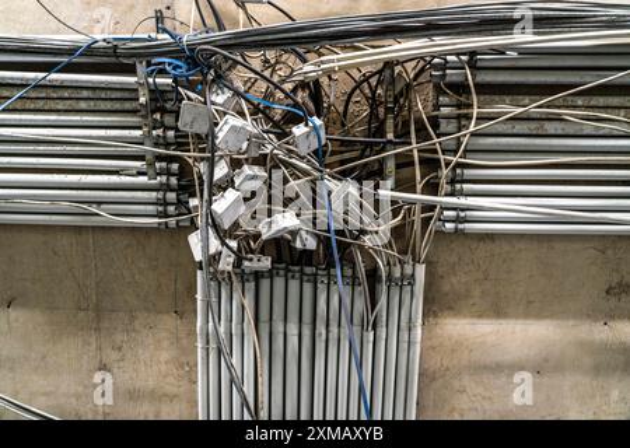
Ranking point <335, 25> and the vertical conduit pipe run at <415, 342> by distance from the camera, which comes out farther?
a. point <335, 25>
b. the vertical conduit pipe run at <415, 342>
b
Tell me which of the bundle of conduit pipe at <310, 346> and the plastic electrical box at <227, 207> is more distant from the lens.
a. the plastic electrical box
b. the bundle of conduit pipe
b
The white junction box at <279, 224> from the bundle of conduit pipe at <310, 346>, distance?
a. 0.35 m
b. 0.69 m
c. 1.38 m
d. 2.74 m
a
